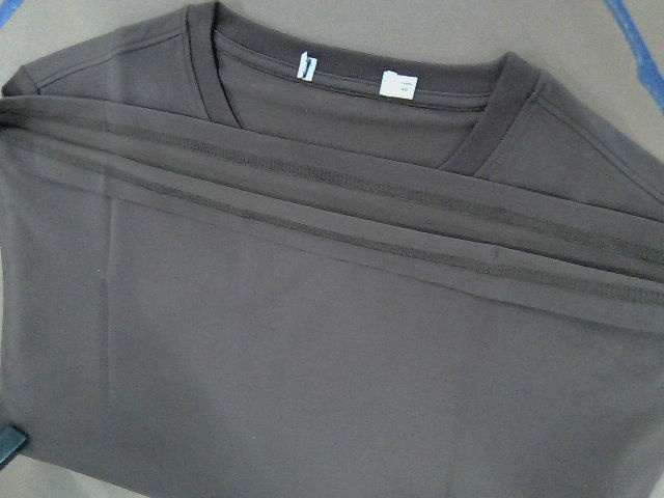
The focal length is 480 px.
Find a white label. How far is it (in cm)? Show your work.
Location: (395, 85)
Opposite edges: (382, 81), (414, 89)
Size in pixels = √((414 − 382)² + (89 − 81)²) = 33 px
Physical size ≈ 1.9 cm
Depth = focal length × physical size / size in pixels = 480 × 1.9 / 33 = 27.6 cm
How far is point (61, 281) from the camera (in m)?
0.38
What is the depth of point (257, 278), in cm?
33.0
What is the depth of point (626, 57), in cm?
24.0
